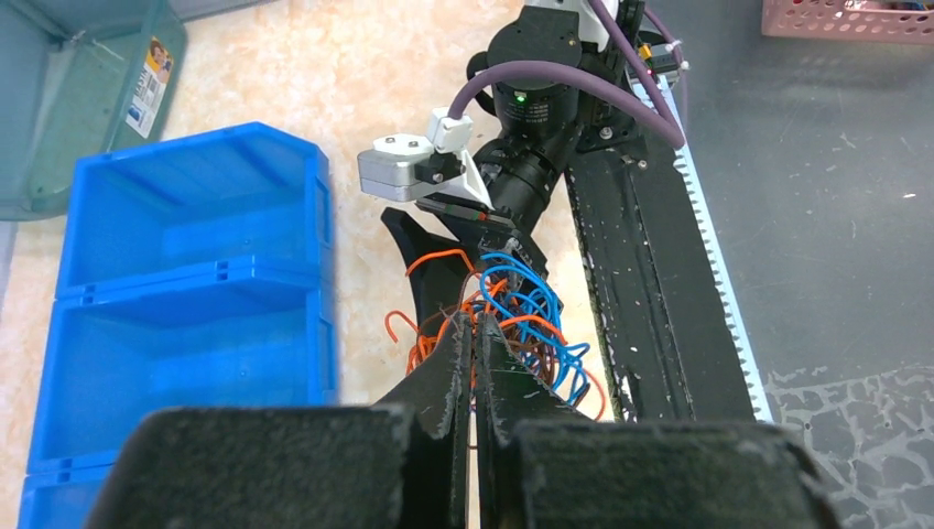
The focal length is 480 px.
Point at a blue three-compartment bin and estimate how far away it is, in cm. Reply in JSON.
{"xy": [193, 309], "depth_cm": 48.3}
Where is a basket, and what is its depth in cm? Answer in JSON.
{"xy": [847, 22], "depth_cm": 48.9}
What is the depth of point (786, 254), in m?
0.46
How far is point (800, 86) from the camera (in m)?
0.51
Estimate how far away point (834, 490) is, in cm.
39.9
